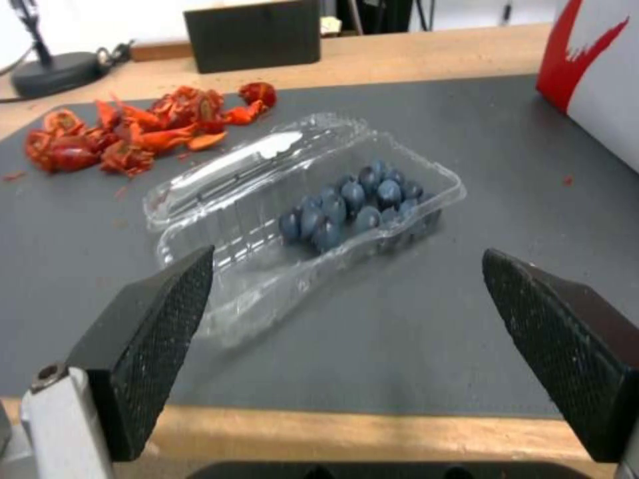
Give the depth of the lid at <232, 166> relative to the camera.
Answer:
The lid at <232, 166> sits about 11.1 inches away.
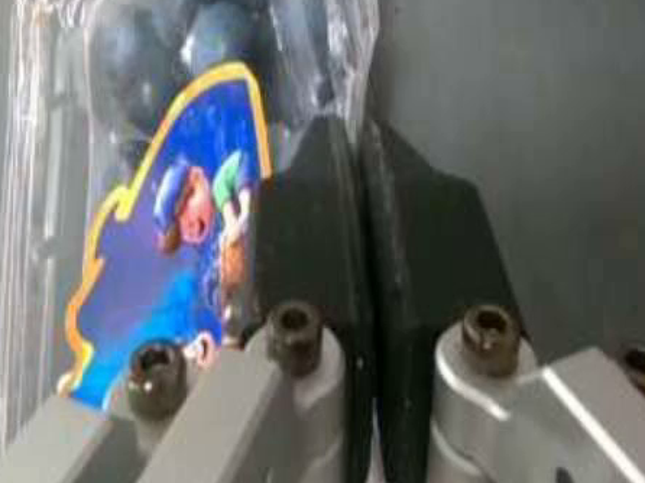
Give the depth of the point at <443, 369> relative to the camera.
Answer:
The point at <443, 369> sits about 3.6 inches away.
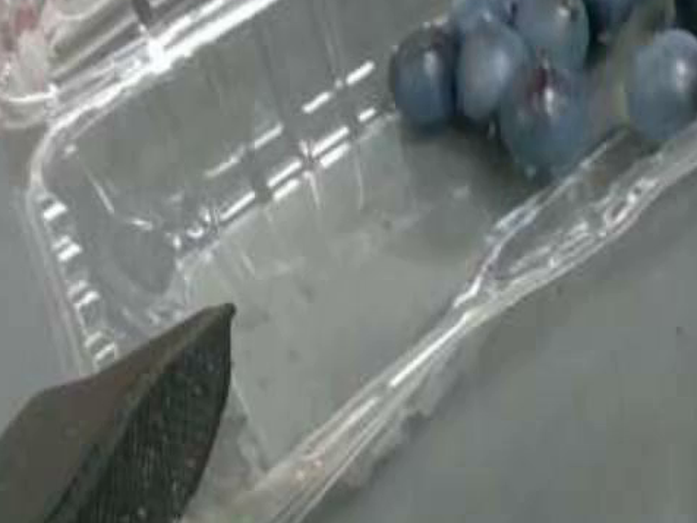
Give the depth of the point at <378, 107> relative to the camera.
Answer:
The point at <378, 107> sits about 7.8 inches away.
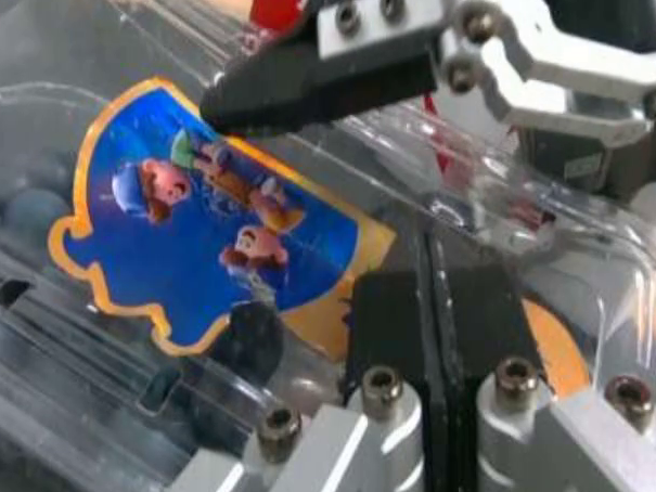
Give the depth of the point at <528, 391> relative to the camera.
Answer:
The point at <528, 391> sits about 3.6 inches away.
